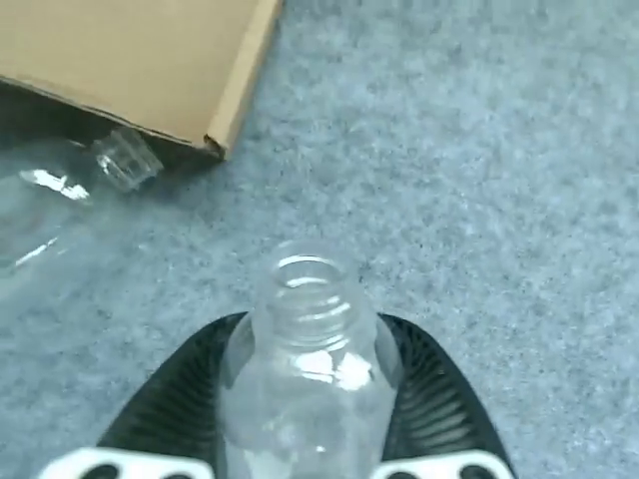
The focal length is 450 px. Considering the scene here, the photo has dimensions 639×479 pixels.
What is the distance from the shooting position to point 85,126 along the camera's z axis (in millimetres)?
162

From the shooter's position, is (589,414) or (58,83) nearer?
(58,83)

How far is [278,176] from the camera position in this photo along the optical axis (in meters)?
0.172

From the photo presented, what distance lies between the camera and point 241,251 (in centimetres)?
17.2

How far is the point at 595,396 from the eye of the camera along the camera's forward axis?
199 mm

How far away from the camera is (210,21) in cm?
16.4

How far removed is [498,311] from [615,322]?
55 millimetres

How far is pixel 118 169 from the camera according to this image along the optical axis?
0.147m

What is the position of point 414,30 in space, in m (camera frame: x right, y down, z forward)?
(0.033, -0.081, 0.175)

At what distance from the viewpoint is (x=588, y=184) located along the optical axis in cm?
19.1

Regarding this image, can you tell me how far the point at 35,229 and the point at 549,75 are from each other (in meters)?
0.207

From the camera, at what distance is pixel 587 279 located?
194 mm

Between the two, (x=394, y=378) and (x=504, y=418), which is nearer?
(x=394, y=378)

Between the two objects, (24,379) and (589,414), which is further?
(589,414)

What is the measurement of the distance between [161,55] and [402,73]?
90 mm

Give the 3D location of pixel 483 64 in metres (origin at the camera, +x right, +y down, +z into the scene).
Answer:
(0.061, -0.070, 0.180)

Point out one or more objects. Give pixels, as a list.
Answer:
- clear bottle (305, 379)

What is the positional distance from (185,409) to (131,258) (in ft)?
0.311
